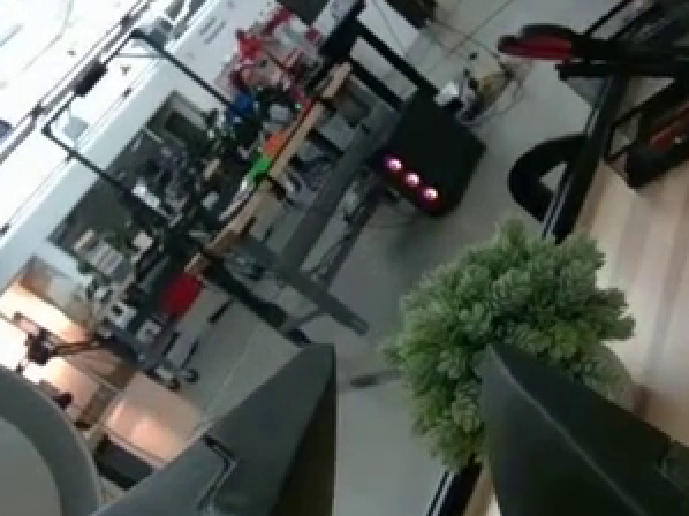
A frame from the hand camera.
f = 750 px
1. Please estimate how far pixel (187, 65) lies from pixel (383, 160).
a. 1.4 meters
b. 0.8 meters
a. 1.4 meters
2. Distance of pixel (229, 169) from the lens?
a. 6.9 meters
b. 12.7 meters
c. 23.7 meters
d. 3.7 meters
d. 3.7 meters
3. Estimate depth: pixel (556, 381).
0.1 meters
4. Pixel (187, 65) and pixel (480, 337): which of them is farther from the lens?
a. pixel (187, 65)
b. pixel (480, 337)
a. pixel (187, 65)
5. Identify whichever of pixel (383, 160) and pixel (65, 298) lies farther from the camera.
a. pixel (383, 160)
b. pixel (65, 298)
b. pixel (65, 298)
